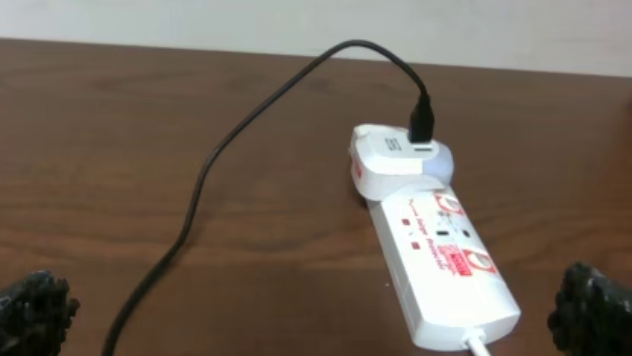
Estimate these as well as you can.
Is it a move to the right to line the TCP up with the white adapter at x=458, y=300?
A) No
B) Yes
B
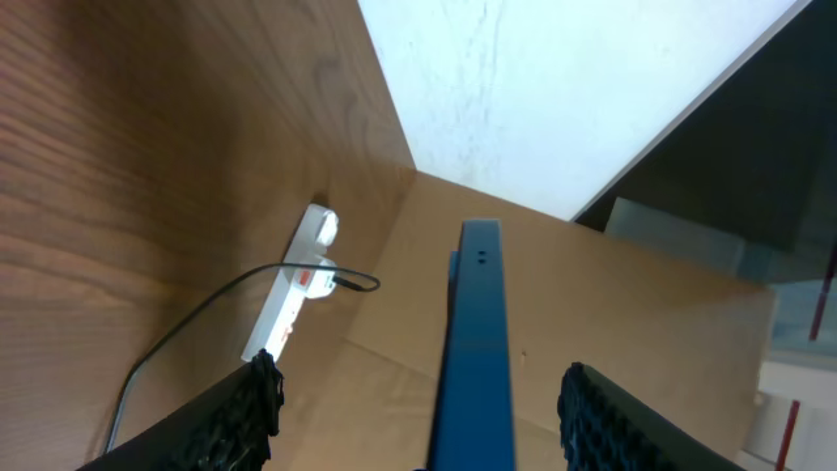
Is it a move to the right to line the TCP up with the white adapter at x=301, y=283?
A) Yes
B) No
B
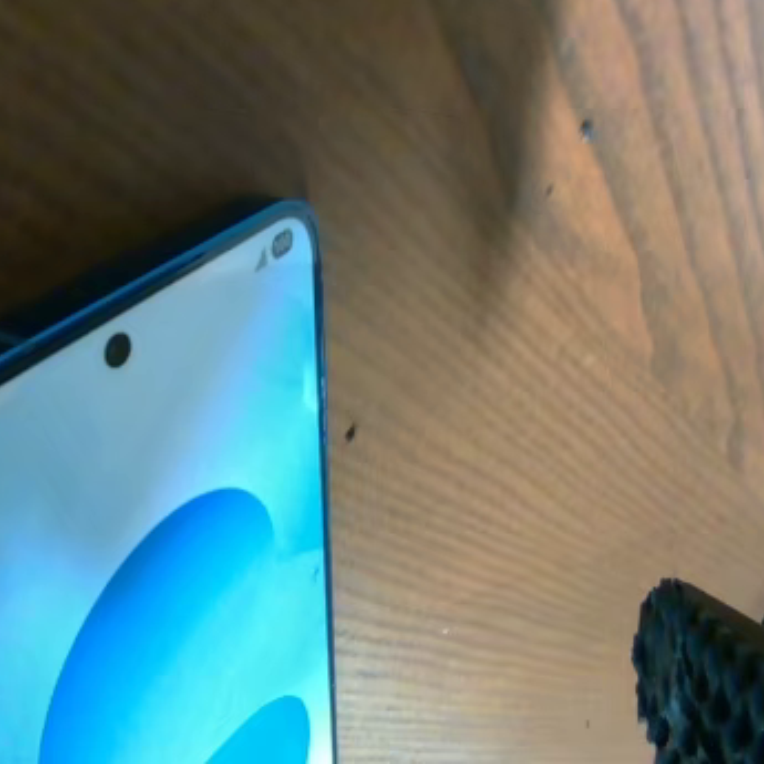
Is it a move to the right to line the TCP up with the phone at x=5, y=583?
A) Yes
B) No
B
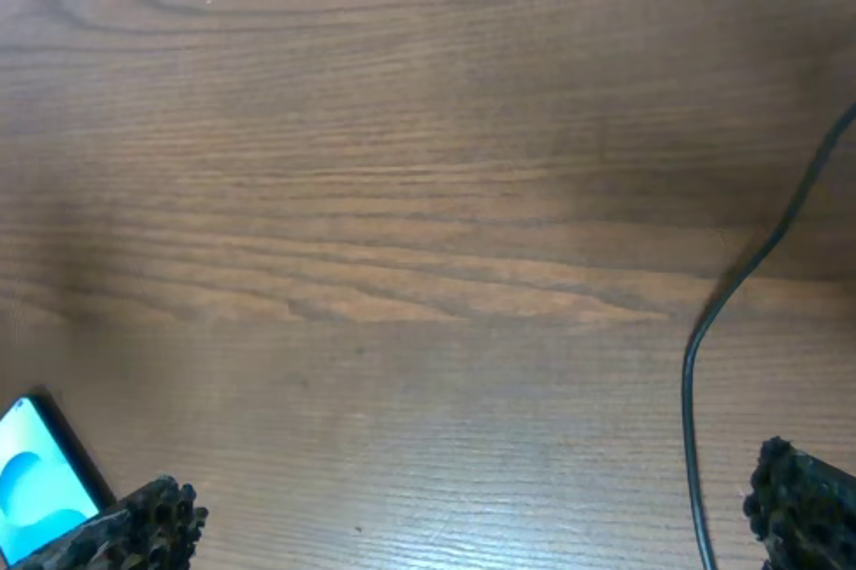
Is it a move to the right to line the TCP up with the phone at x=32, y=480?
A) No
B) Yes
A
